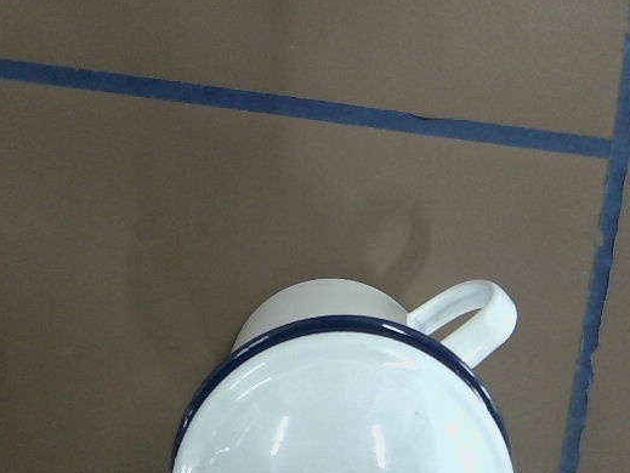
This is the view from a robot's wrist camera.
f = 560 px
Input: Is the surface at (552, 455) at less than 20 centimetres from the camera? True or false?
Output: false
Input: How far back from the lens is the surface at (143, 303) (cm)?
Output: 28.3 centimetres, roughly.
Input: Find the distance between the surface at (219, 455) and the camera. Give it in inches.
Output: It's 6.5 inches away.
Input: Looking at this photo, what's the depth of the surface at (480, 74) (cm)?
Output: 27.4 centimetres or so.
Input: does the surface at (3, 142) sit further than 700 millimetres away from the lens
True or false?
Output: false
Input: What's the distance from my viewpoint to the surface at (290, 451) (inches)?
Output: About 6.3 inches from the camera.
